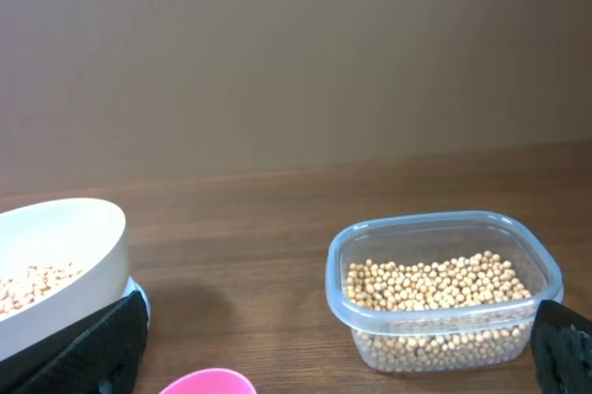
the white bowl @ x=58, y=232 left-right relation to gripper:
left
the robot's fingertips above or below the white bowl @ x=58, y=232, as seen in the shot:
below
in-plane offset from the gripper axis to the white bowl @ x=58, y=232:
26.3 centimeters to the left, 13.2 centimeters down
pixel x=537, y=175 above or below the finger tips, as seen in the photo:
above
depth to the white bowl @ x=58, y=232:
36.6 centimeters
